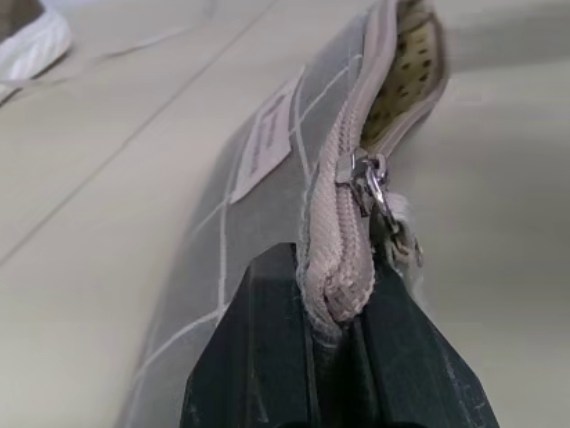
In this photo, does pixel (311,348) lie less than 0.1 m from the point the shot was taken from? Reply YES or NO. YES
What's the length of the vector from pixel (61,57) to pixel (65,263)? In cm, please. Just about 33.8 cm.
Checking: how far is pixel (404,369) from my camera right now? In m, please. I'd estimate 0.063 m.
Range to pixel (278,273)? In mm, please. 77 mm, roughly.
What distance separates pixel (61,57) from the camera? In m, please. I'd estimate 0.502 m.
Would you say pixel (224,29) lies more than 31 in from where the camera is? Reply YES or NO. NO
